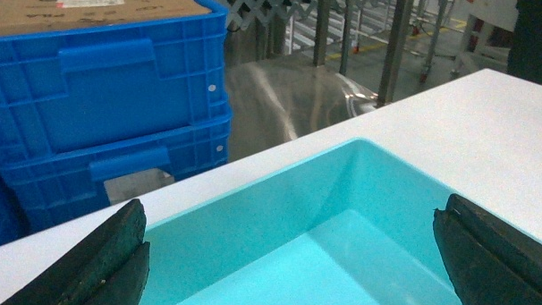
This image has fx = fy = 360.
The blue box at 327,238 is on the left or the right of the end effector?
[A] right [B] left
[A] right
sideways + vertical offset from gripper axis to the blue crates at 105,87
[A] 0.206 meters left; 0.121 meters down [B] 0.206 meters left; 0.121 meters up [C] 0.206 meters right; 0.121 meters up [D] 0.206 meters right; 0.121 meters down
[A] 0.206 meters left; 0.121 meters down
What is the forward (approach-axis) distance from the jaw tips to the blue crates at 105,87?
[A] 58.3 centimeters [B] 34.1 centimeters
[B] 34.1 centimeters
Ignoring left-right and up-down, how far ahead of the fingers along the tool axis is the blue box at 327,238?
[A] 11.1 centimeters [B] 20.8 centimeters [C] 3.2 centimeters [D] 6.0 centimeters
[B] 20.8 centimeters
